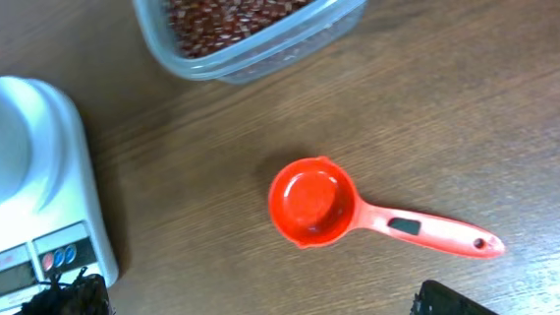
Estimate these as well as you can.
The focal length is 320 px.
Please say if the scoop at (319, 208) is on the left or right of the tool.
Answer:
right
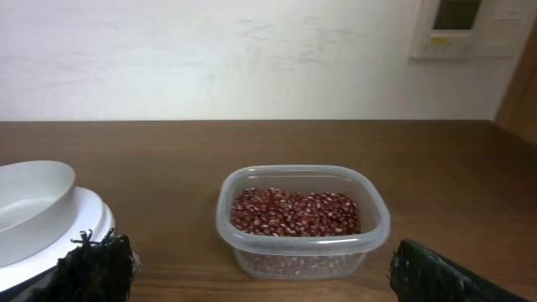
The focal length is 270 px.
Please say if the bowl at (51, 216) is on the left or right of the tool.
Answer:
left
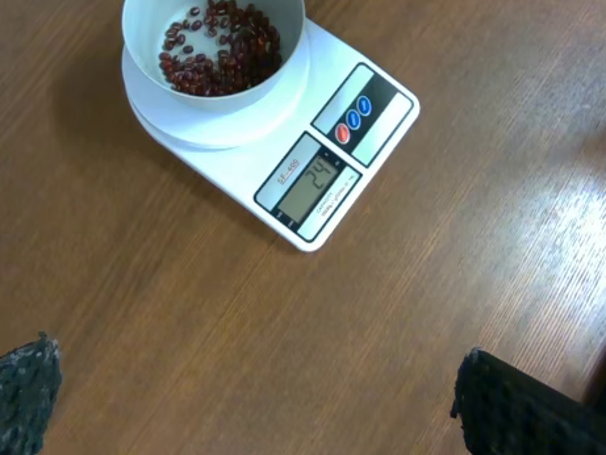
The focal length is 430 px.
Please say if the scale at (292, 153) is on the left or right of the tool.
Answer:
right
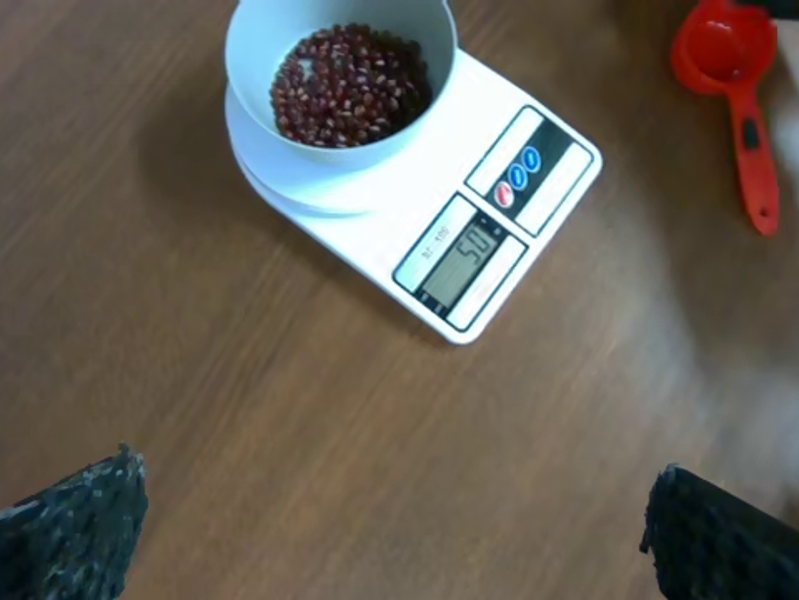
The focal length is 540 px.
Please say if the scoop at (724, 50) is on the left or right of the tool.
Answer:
right
